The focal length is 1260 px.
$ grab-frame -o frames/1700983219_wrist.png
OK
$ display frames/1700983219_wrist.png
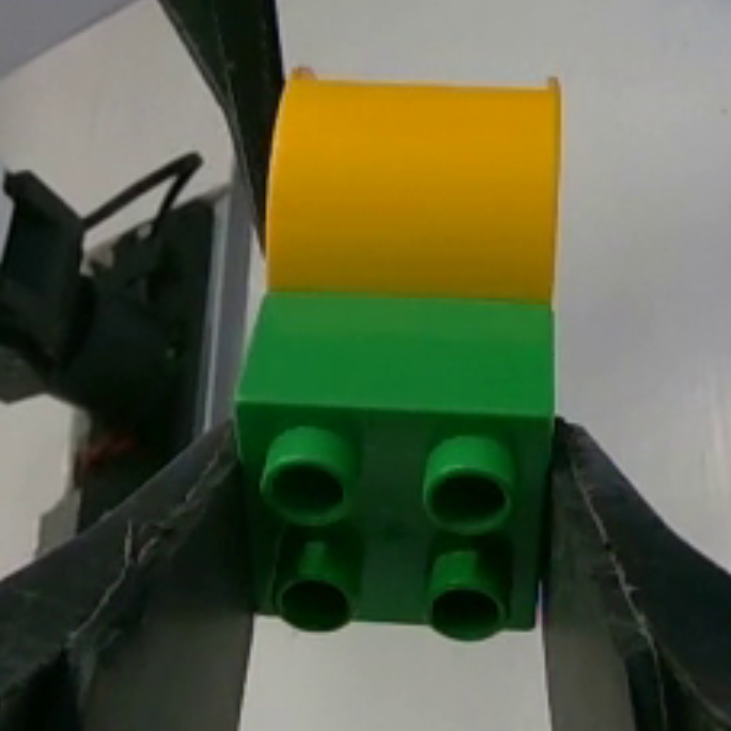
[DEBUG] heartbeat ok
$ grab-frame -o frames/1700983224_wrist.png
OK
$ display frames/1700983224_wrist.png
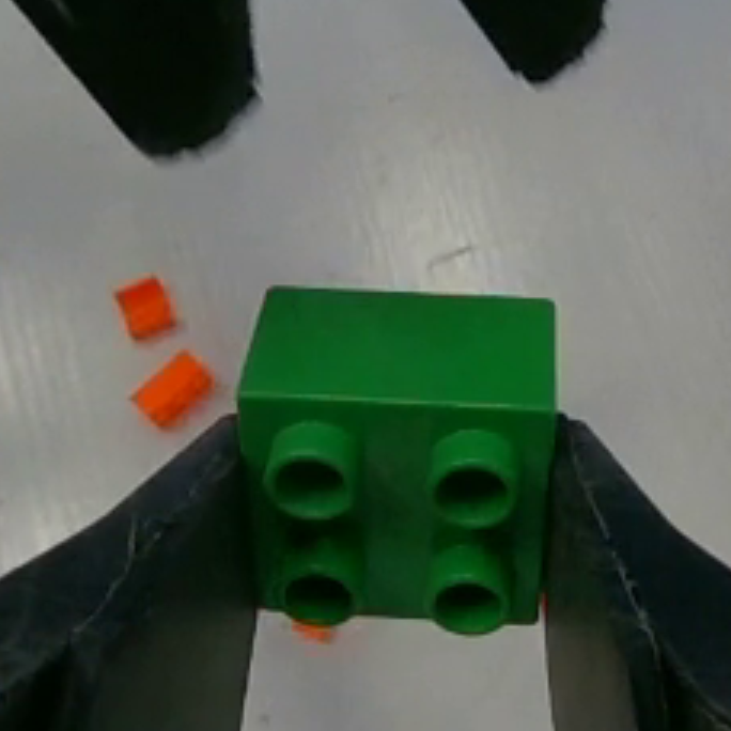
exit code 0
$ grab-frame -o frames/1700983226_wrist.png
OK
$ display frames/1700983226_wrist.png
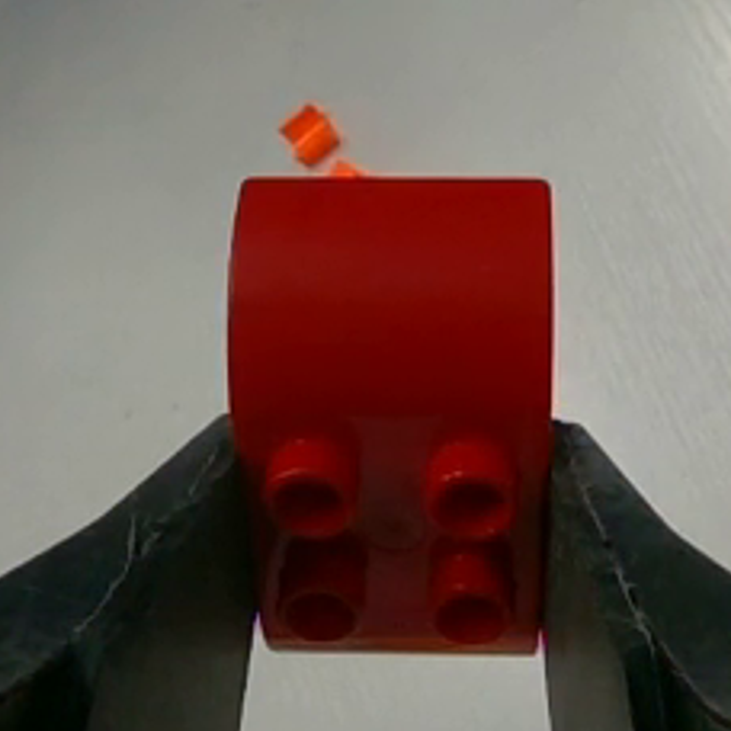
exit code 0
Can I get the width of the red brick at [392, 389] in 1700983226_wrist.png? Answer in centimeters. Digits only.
3
